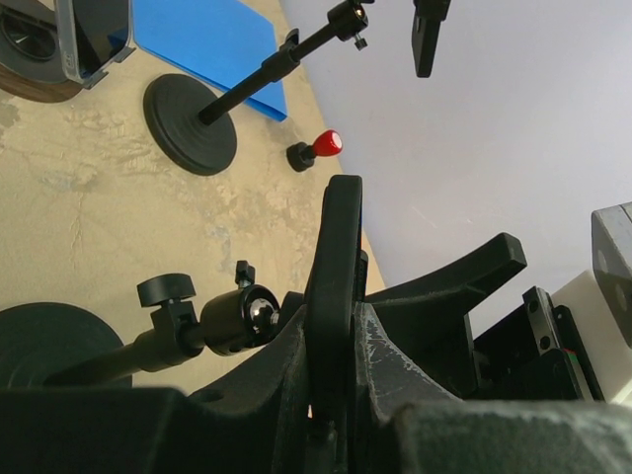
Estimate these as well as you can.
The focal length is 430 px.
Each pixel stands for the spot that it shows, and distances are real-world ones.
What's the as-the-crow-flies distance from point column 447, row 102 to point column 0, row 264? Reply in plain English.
Measured point to point, point column 447, row 102 and point column 0, row 264 are 63.4 centimeters apart.
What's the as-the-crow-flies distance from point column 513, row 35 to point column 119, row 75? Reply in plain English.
Measured point to point, point column 513, row 35 and point column 119, row 75 are 55.3 centimeters apart.
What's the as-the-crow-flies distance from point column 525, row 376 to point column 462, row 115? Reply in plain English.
Measured point to point, point column 525, row 376 and point column 462, row 115 are 60.0 centimeters apart.
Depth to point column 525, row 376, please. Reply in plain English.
Measured from the camera, point column 525, row 376 is 17.3 centimeters away.
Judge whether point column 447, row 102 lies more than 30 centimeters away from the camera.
Yep
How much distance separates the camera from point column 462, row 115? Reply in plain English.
The camera is separated from point column 462, row 115 by 68.9 centimeters.
